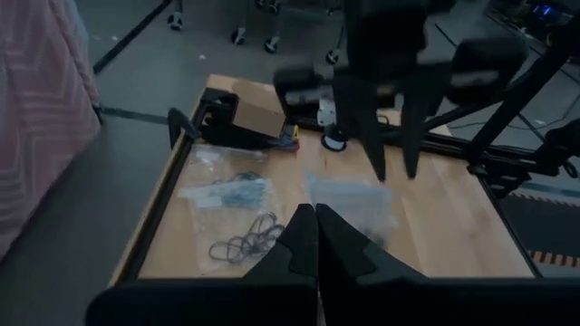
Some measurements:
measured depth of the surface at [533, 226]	171.0 cm
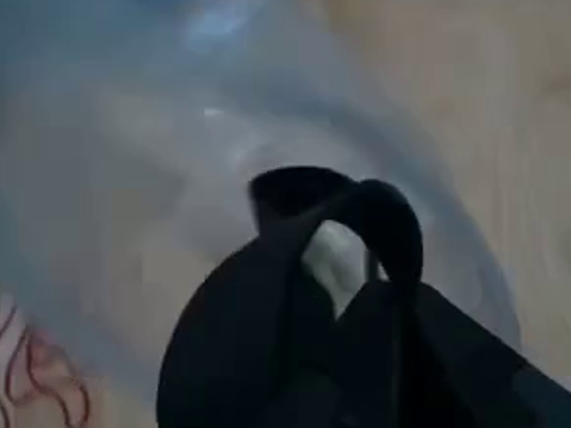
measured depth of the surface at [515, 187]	31.7 cm
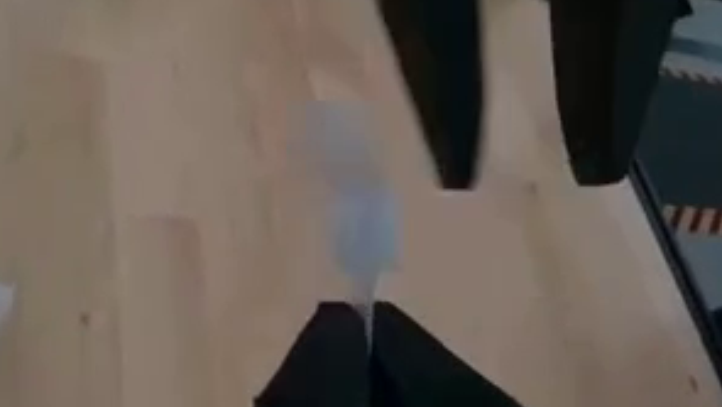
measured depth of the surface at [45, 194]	37.5 cm
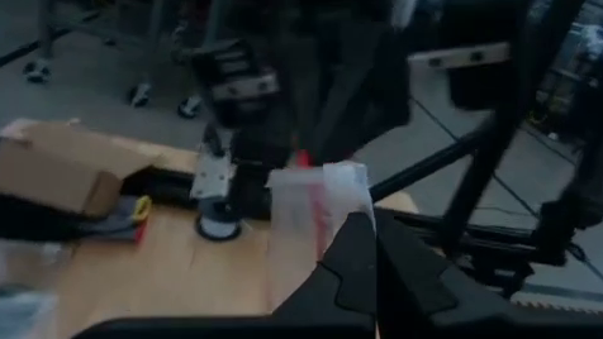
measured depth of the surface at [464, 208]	68.5 cm
